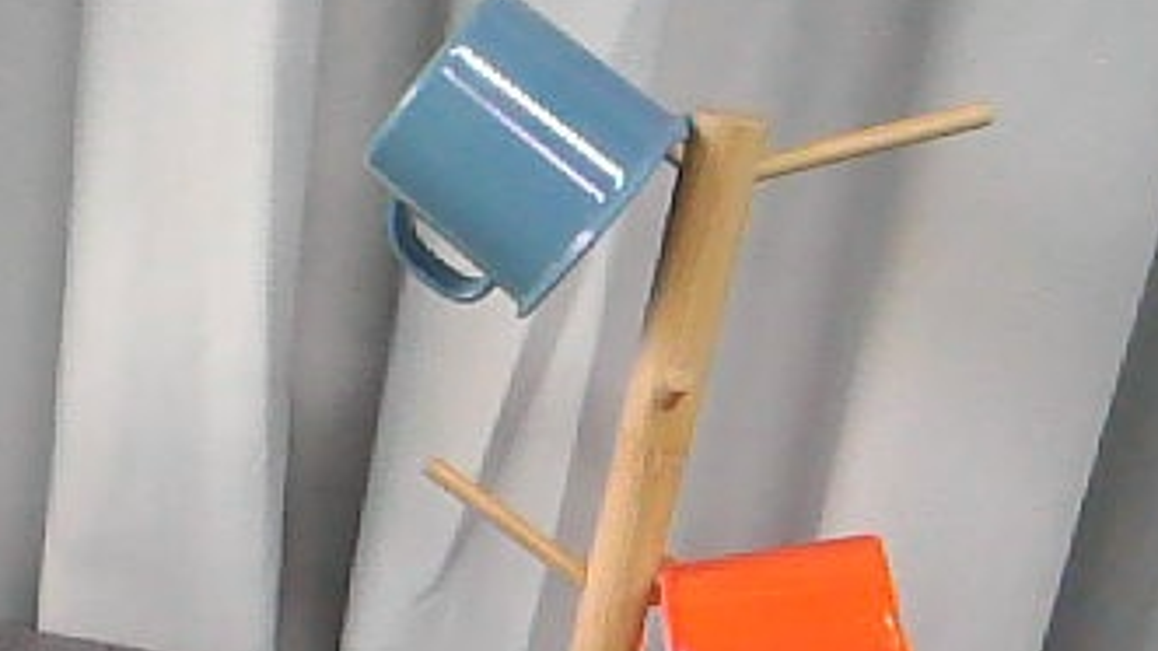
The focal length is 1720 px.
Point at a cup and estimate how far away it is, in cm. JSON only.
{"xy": [519, 141], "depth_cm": 47.1}
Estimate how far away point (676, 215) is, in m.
0.493
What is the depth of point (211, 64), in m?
0.636
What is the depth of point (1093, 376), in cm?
62.6
